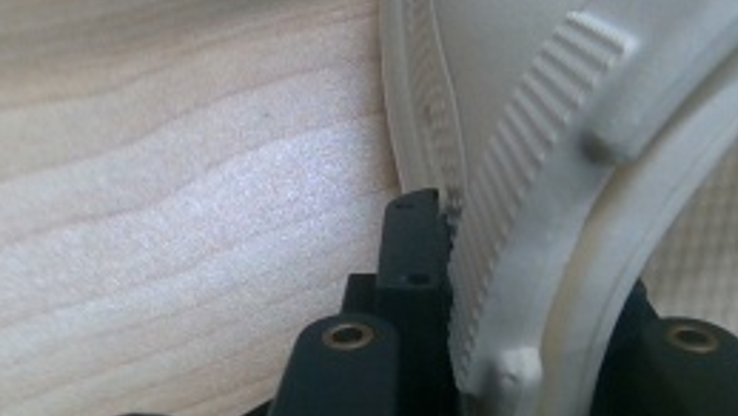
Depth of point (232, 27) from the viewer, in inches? 6.1 in
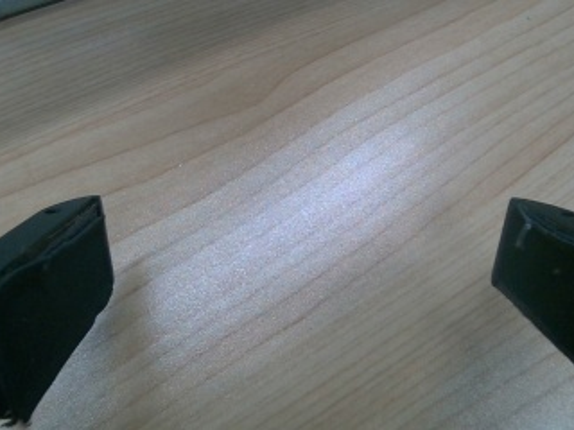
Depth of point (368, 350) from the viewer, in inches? 4.1 in
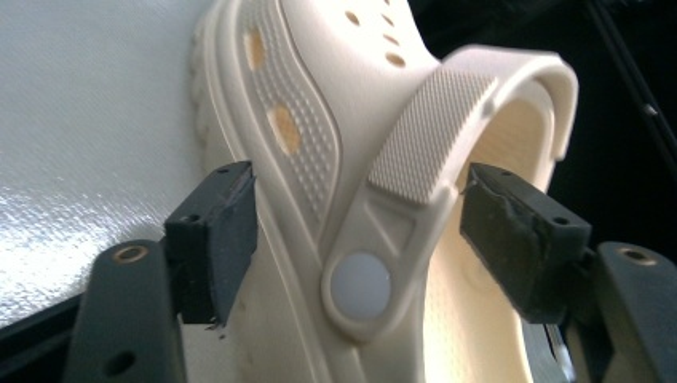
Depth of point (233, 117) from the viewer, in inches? 4.6 in
